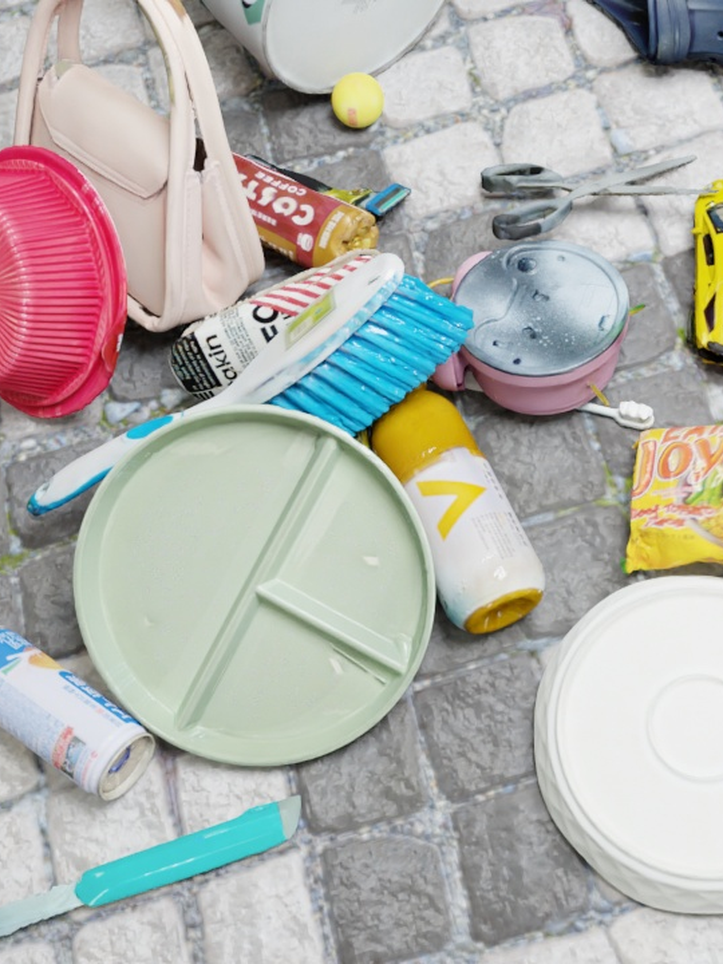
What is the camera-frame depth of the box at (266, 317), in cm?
83.3
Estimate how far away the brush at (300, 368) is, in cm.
79.8
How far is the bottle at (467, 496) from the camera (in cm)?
80.2
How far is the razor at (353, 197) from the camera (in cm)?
93.1
